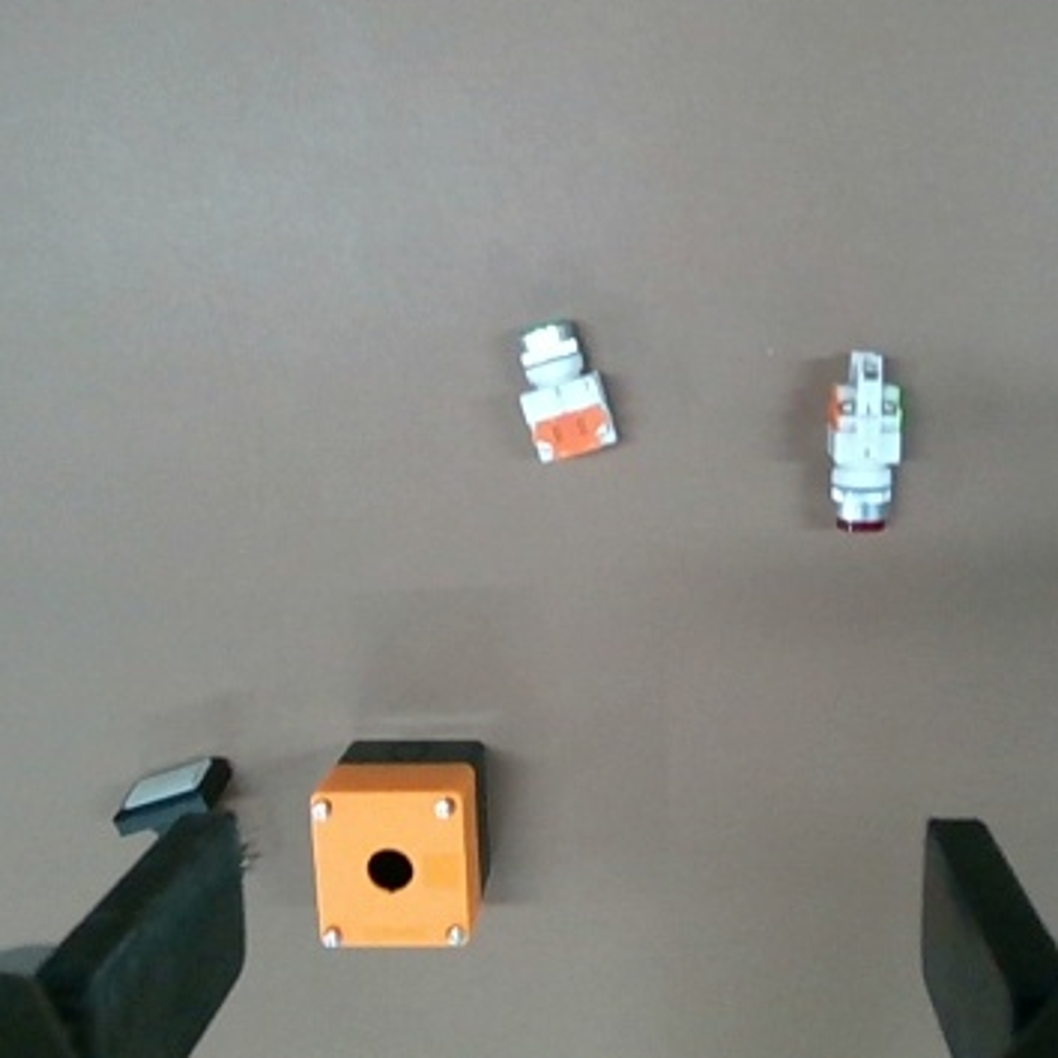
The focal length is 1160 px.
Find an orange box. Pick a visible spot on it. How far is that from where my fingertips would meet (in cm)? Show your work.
Where the fingertips would meet: pixel (582, 884), depth: about 16.4 cm
Orange box: pixel (401, 805), depth: about 53.5 cm
Forward = object depth - fingertip depth = 53.5 - 16.4 = 37.1 cm
Right of the fingertips: about -10.7 cm
Down from the fingertips: about 10.4 cm
Total distance = sqrt(forward^2 + right^2 + down^2) = sqrt(37.1^2 + (-10.7)^2 + 10.4^2) = 40.0 cm
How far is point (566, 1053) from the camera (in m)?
0.618
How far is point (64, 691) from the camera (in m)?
0.594
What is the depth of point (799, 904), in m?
0.603
